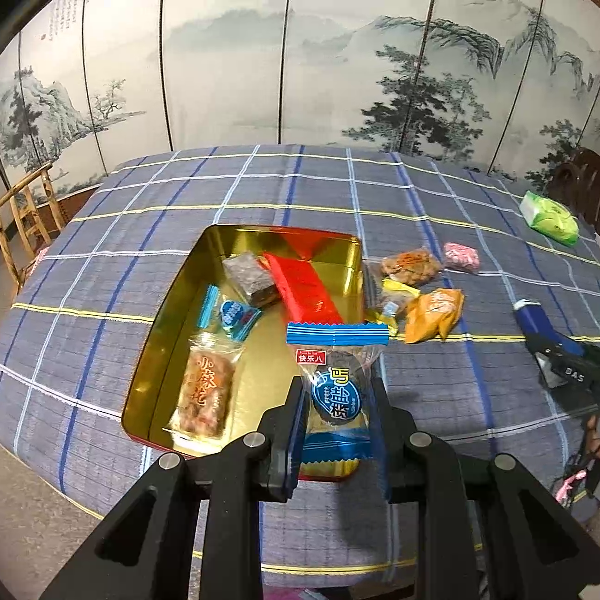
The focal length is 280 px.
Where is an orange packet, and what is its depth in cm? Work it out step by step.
Position in the image: (433, 313)
Endpoints: (406, 314), (459, 317)
Size in pixels = √((459 − 406)² + (317 − 314)²) = 53 px
Real size ≈ 5.6 cm
Depth = focal length × real size / size in pixels = 280 × 5.6 / 53 = 29.6 cm
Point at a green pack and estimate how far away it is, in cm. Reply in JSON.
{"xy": [549, 217], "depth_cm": 44.7}
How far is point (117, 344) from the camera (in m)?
0.236
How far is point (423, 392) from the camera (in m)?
0.250
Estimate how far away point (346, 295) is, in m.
0.308
